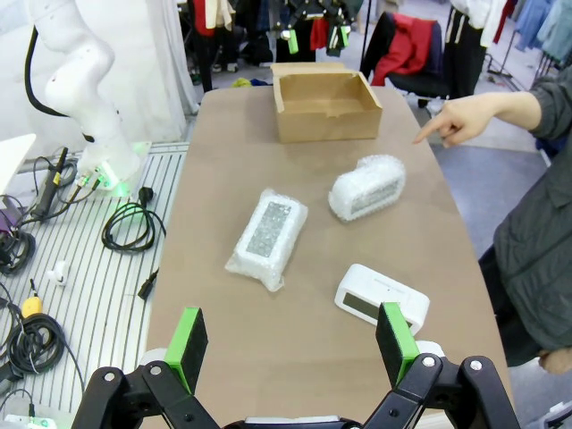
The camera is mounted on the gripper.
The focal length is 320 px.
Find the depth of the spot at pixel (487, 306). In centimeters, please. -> 49.6
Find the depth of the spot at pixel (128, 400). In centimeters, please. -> 8.3
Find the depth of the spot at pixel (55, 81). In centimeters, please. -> 53.4
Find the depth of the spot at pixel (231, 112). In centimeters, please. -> 84.5
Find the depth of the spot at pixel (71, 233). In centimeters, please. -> 76.7
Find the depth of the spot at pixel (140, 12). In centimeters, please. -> 133.2
